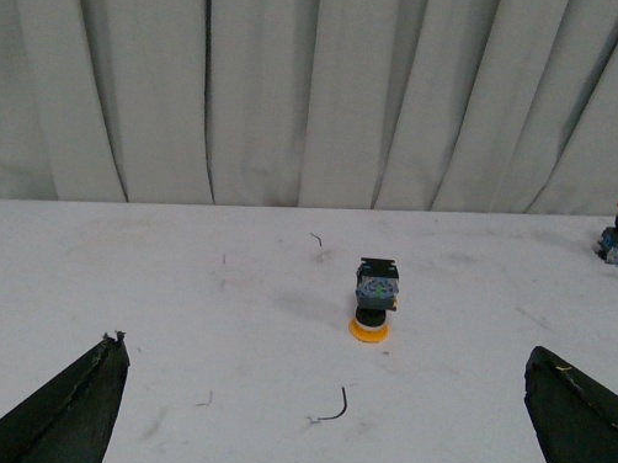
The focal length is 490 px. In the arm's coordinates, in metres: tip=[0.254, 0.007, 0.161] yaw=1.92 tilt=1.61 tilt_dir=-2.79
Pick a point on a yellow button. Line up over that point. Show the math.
Yellow button: at (373, 298)
Going straight down, the gripper lands: below the image
Error right in the image: about 0.088 m
Error up in the image: about 0.292 m
Image right, in the arm's axes = (cos(yaw), sin(yaw)) = (cos(1.92), sin(1.92)) = (-0.342, 0.940)
Image up, in the arm's axes = (-sin(yaw), cos(yaw)) = (-0.940, -0.342)
Move = error right * image right + error up * image up = 0.088 * (-0.342, 0.940) + 0.292 * (-0.940, -0.342) = (-0.305, -0.017) m
Target = tip + move = (0.254, 0.007) + (-0.305, -0.017) = (-0.051, -0.010) m
Length of the move = sqrt((-0.305)^2 + (-0.017)^2) = 0.305 m
Already lined up (within 0.02 m)? 0.305 >= 0.02, so no
